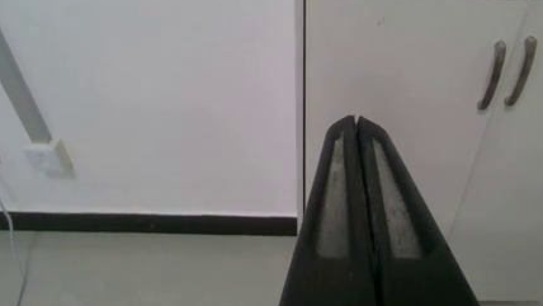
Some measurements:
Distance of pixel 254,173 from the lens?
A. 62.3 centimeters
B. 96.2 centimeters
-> B.
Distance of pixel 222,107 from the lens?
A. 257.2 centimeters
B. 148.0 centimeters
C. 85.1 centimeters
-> C.
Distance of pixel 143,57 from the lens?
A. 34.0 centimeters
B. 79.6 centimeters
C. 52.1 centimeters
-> B.
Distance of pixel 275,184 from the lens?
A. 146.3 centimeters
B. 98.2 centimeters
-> B.
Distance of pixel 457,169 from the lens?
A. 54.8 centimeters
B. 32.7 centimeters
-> A.
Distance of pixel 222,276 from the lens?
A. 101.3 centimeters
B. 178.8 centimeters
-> A.
